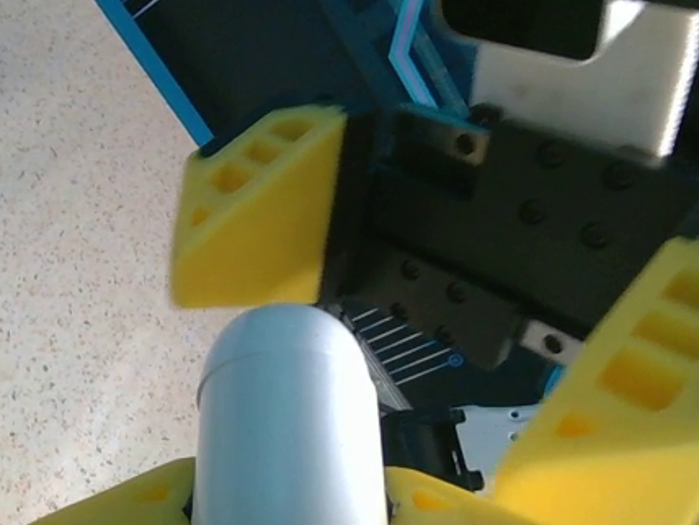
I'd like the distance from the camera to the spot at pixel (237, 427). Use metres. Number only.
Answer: 0.065
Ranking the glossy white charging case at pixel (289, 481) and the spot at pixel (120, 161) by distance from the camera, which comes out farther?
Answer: spot at pixel (120, 161)
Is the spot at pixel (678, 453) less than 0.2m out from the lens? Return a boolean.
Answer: True
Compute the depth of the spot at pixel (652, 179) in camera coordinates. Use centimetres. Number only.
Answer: 14.5
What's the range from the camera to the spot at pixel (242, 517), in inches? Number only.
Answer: 2.4
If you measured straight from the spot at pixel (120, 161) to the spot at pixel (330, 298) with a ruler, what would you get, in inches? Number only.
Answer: 14.6
